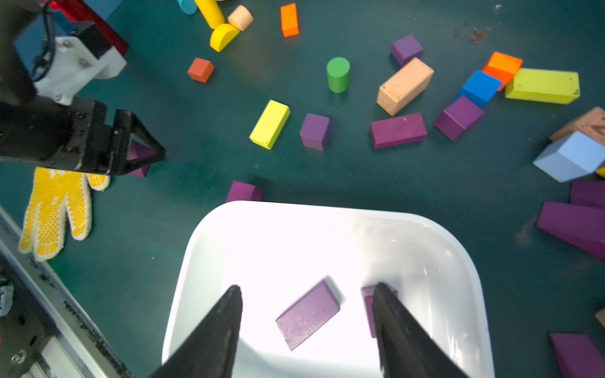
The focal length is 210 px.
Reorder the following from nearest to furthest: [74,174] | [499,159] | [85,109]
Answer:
[85,109] < [499,159] < [74,174]

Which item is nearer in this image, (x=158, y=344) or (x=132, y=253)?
(x=158, y=344)

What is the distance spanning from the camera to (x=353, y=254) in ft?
0.770

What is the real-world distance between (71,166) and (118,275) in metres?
0.151

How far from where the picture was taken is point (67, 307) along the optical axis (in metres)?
0.287

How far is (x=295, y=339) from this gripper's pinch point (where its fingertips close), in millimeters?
150

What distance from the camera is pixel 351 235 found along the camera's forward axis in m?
0.237

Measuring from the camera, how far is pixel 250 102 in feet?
1.065

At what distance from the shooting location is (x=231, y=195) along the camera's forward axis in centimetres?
25.2

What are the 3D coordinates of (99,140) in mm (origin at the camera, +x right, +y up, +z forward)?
(-201, 36, 209)

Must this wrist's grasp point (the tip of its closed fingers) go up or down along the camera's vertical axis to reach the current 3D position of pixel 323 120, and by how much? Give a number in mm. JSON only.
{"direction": "up", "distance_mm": 118}

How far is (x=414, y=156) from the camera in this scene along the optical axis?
257 millimetres

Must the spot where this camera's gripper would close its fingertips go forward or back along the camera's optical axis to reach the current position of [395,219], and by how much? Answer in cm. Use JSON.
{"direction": "forward", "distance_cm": 8.1}

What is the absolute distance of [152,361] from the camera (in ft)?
0.777

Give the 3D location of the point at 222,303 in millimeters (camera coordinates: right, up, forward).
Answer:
(-33, -47, 87)

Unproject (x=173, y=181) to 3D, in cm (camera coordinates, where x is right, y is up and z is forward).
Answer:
(-18.5, -0.2, 30.5)

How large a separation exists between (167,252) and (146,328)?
7.9 centimetres

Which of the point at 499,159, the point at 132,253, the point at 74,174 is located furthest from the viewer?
the point at 74,174

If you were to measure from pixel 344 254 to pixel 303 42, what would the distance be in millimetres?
308

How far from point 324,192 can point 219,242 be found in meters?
0.133

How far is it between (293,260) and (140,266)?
0.663ft

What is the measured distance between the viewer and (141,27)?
43.0 centimetres

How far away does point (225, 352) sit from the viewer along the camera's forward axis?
0.276 feet

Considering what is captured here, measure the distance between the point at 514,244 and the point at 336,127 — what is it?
0.730 feet

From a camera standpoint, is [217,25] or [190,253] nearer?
[190,253]

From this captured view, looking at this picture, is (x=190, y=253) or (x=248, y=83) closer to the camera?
(x=190, y=253)

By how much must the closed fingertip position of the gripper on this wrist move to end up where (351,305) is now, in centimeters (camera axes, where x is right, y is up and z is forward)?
(5.0, -7.2, 12.5)
